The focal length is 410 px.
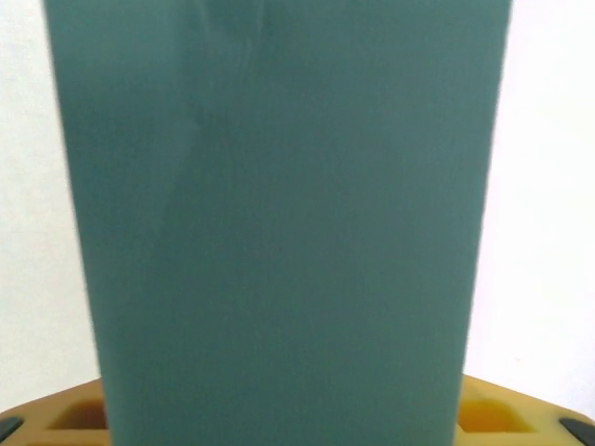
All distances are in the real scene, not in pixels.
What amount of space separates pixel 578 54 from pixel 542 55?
38mm

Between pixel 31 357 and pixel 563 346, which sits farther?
pixel 563 346

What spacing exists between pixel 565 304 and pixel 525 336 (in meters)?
0.054

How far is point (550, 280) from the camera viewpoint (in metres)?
0.315

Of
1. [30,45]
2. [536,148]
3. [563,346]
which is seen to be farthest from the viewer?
[563,346]

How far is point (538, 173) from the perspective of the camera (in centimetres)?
25.8

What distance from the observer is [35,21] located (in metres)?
0.104

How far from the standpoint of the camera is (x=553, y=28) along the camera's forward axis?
223mm

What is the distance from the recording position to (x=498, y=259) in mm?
263

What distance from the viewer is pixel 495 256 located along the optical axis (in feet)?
0.855

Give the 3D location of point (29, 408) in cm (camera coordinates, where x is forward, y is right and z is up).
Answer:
(6.6, -4.5, -3.1)

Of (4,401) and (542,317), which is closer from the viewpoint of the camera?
(4,401)

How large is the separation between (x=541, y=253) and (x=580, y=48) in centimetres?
13.5

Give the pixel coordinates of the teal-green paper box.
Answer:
[279,226]

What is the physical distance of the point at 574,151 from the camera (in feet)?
0.903

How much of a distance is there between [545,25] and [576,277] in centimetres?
21.7

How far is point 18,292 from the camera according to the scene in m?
0.120

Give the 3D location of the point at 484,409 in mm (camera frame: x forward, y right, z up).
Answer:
(71, 32, -32)
